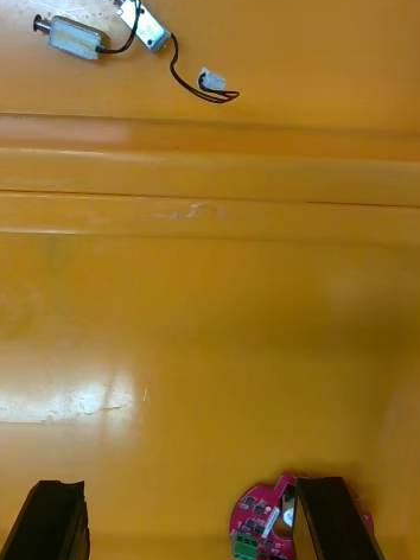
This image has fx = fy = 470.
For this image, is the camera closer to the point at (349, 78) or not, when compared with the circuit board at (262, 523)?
Yes
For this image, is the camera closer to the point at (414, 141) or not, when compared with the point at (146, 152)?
No
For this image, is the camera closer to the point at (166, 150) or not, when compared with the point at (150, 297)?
Yes
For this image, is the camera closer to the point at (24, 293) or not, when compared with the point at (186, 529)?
Yes
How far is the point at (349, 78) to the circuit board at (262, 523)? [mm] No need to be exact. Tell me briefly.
Looks like 265 millimetres.
